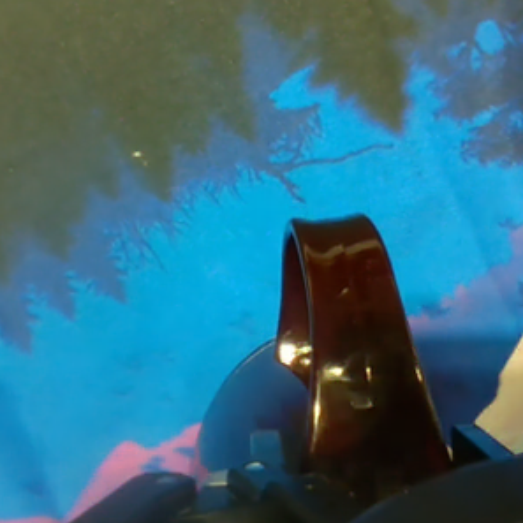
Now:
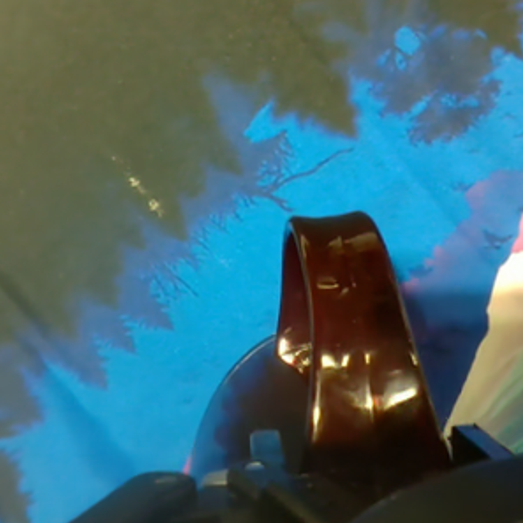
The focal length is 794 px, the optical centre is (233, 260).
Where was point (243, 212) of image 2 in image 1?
[244, 187]
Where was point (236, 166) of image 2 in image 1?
[251, 130]
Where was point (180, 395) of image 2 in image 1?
[114, 383]
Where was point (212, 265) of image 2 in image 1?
[191, 239]
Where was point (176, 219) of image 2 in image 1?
[163, 174]
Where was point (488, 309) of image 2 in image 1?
[501, 375]
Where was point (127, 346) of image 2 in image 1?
[66, 309]
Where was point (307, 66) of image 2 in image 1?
[364, 34]
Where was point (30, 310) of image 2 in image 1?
out of view
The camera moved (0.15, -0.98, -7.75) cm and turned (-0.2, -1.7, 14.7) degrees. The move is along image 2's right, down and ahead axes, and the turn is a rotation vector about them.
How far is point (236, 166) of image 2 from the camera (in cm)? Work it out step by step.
In image 1: (251, 130)
Lens distortion: small
With the camera's turn undone = (251, 130) rotated by (0.2, 1.7, -14.7) degrees = (240, 124)
Parallax in y = 124 − 166 = -42 px
Pixels from centre = 124 − 260 = -136 px
Depth = (focal length × move down − pixels from centre × move ahead) / parallax = (794 × (-0.98) − (-136) × (-7.75)) / (-42) = (-778.12 − 1054) / (-42) = -1832.12 / (-42) = 43.6 cm
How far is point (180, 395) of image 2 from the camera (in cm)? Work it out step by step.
In image 1: (114, 383)
Lens distortion: small
With the camera's turn undone = (114, 383) rotated by (0.2, 1.7, -14.7) degrees = (172, 403)
Parallax in x = 172 − 180 = -8 px, too small to triangulate
Depth by eye ≈ 43.9 cm
